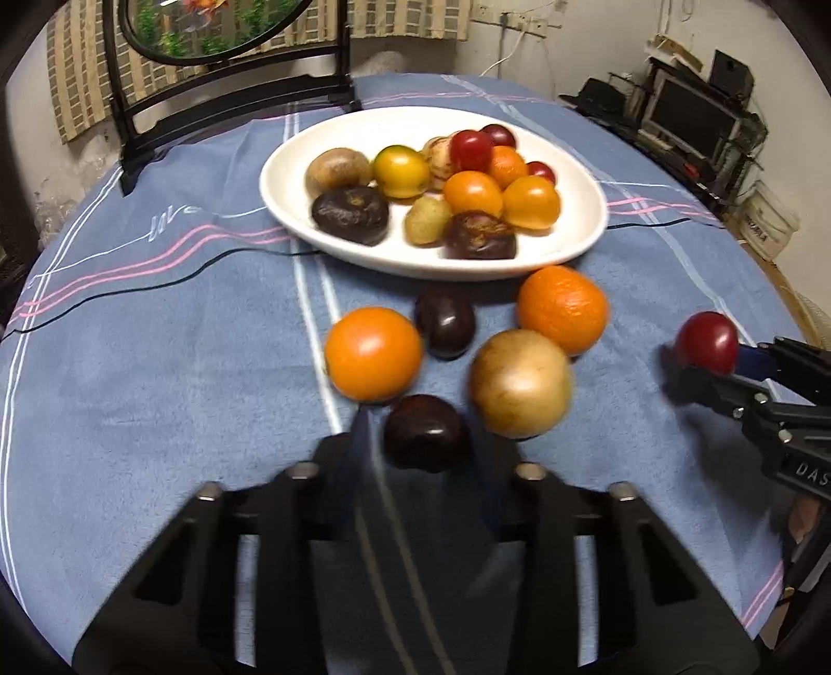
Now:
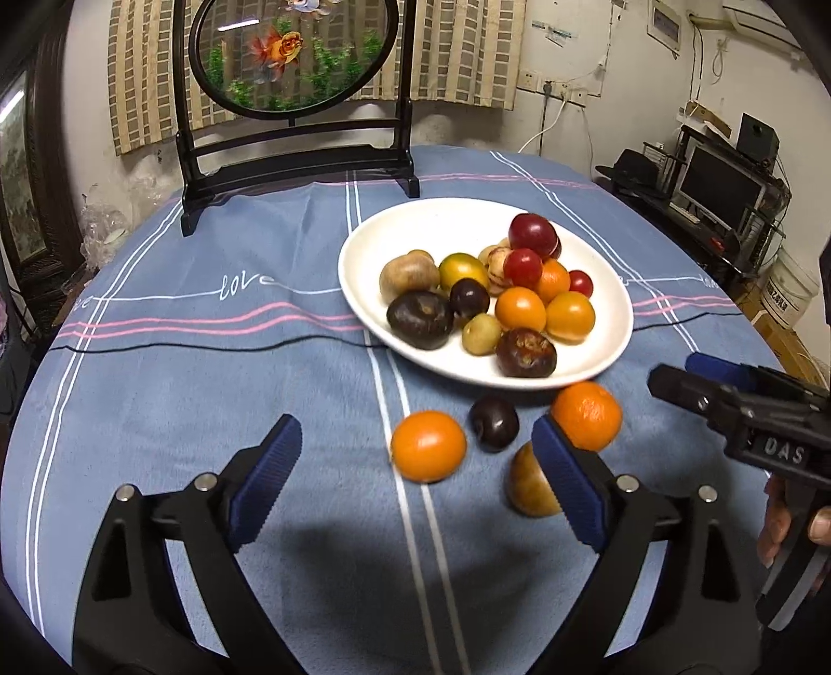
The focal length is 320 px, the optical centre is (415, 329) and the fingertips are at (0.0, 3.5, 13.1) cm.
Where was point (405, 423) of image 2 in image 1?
[335, 329]
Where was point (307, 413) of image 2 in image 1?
[226, 334]
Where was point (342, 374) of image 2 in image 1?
[261, 284]
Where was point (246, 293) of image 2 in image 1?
[172, 227]
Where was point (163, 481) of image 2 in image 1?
[93, 440]
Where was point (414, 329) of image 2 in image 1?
[339, 221]
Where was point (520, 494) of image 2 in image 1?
[484, 406]
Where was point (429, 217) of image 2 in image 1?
[369, 127]
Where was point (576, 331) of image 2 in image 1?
[541, 217]
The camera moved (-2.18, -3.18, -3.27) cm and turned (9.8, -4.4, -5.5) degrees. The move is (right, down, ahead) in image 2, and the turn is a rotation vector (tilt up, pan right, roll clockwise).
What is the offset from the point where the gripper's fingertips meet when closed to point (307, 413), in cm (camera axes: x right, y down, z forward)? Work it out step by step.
Match in image 1: (226, 334)
Lens distortion: too large to triangulate
Estimated depth ≈ 18.7 cm
Right of the camera ≈ -6.7 cm
Down from the camera ≈ 5.2 cm
From the fingertips = (right, down, depth) − fingertips = (-6.7, 5.2, 18.7) − (0.0, 3.5, 13.1) = (-6.7, 1.7, 5.6) cm
If I closed now, would that point be between the fingertips? no
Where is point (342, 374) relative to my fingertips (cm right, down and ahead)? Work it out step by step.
Match in image 1: (261, 284)
Lens distortion: too large to triangulate
Estimated depth ≈ 19.6 cm
Right of the camera = (x − centre x) × depth / focal length = (342 − 415) × 19.6 / 320 = -4.5 cm
Down from the camera = (y − centre y) × depth / focal length = (374 − 329) × 19.6 / 320 = 2.8 cm
From the fingertips = (right, down, depth) − fingertips = (-4.5, 2.8, 19.6) − (0.0, 3.5, 13.1) = (-4.5, -0.7, 6.5) cm
If I closed now, would that point be between the fingertips? no
